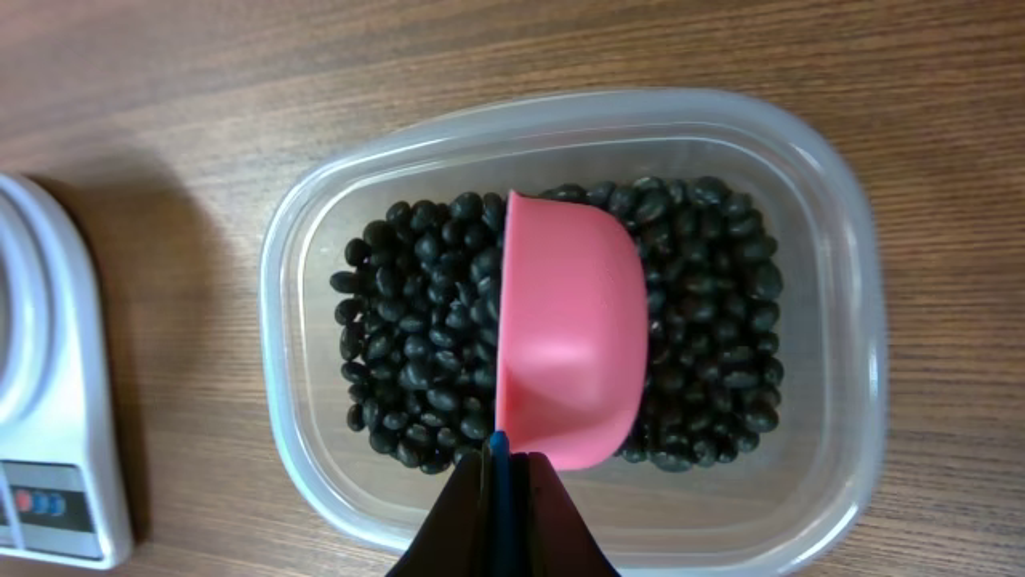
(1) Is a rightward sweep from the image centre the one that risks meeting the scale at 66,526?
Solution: no
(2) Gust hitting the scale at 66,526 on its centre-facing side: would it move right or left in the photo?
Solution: left
